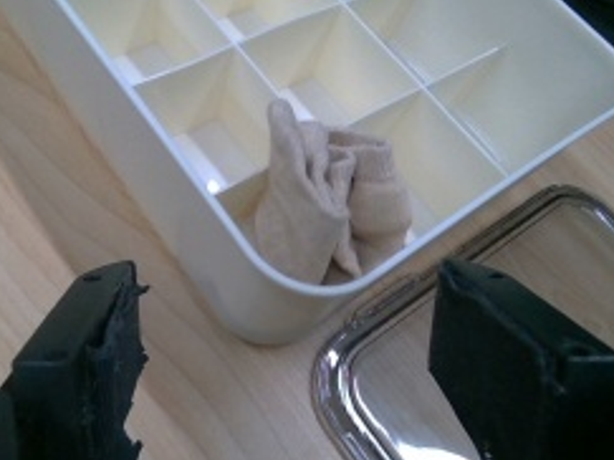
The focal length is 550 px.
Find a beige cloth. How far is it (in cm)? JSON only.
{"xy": [332, 223], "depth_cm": 19.0}
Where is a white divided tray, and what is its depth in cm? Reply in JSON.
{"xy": [423, 51], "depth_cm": 30.1}
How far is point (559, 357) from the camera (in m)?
0.068
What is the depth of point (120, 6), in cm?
25.4
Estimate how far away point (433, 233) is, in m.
0.177
